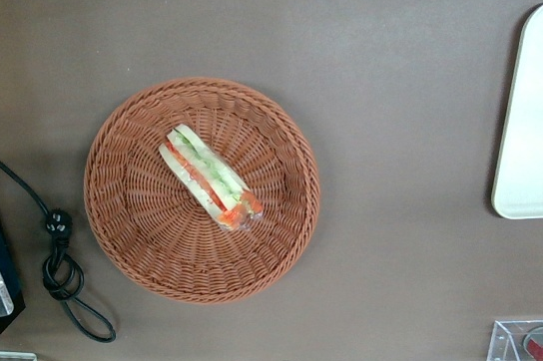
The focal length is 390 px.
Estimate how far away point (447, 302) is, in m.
0.566
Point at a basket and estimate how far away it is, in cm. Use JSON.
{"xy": [144, 264], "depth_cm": 52.4}
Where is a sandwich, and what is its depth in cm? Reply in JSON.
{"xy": [210, 178], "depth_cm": 46.0}
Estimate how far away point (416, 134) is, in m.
0.497
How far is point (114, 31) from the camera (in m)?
0.476
